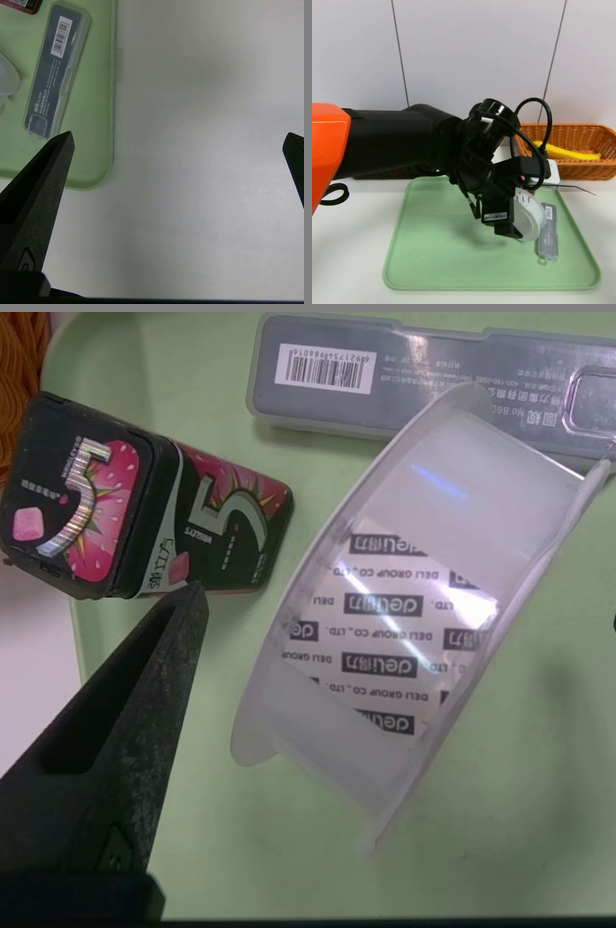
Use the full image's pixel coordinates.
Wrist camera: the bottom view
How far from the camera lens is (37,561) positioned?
14.7cm

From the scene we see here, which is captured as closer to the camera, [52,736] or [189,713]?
[52,736]

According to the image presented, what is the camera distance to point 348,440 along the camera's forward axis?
195mm

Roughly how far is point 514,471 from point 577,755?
0.116 m

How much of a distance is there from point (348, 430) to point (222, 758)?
0.443ft

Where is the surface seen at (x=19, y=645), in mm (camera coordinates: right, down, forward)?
(-131, 12, 270)

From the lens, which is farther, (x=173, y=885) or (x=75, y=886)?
(x=173, y=885)

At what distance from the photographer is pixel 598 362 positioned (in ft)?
0.489

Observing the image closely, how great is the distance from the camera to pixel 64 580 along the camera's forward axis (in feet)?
0.475

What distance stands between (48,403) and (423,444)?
9.7cm

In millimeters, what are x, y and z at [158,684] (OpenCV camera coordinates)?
(-25, 11, 96)

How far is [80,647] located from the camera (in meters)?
0.237

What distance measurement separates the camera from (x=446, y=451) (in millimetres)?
98

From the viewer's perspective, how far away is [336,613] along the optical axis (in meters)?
0.098

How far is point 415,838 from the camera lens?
19.6 centimetres

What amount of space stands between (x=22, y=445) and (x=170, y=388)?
0.093 meters

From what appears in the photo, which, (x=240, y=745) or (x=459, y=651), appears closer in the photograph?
(x=459, y=651)
